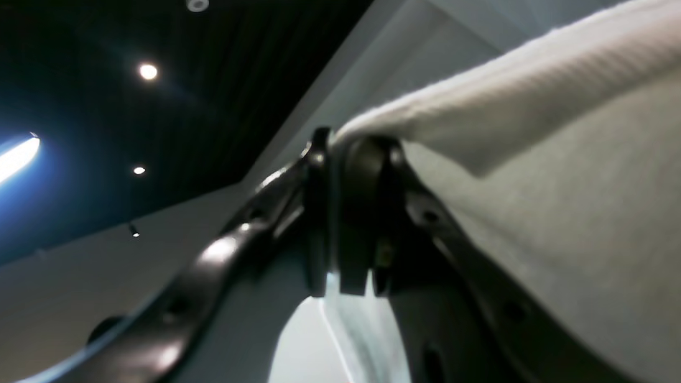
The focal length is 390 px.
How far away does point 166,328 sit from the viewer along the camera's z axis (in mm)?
59

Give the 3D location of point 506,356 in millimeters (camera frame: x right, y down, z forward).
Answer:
(24, 23, 55)

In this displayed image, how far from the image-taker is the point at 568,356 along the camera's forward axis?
0.178 ft

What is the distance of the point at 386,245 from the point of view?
0.10 m

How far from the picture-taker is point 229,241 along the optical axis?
77 mm

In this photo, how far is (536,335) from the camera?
57 mm

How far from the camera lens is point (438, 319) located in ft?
0.25

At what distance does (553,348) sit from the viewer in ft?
0.18

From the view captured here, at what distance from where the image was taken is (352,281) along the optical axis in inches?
4.05

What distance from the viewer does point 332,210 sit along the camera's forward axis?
0.326 feet

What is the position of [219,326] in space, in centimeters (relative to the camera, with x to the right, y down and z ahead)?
(-1.9, 2.1, 6.3)

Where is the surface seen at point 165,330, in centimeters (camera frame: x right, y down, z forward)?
(-2.6, 2.0, 5.8)
